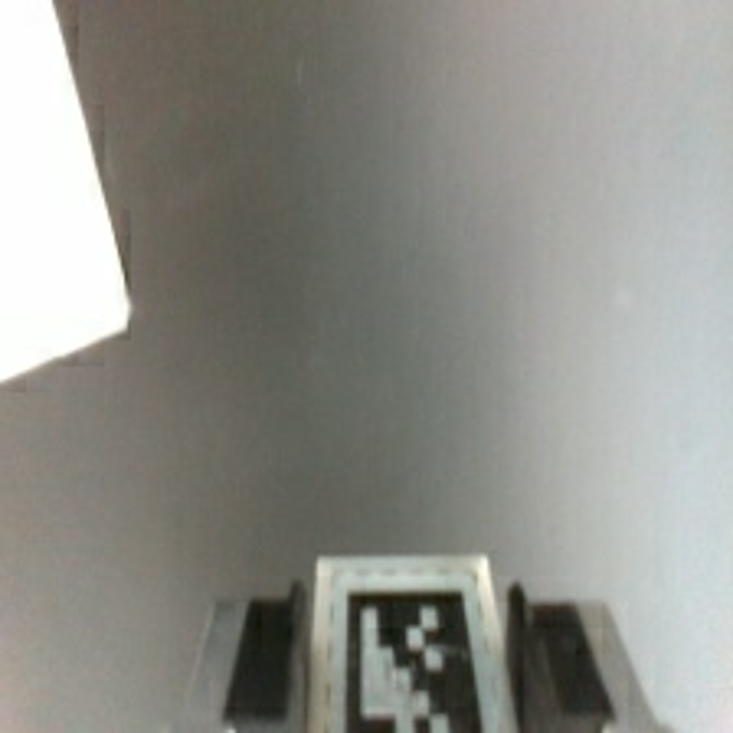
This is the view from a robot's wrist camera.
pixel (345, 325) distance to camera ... 13.0 centimetres.
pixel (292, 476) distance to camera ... 14.1 centimetres.
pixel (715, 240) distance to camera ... 12.7 centimetres.
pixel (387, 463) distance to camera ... 14.1 centimetres.
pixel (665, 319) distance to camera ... 13.2 centimetres.
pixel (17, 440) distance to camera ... 13.6 centimetres.
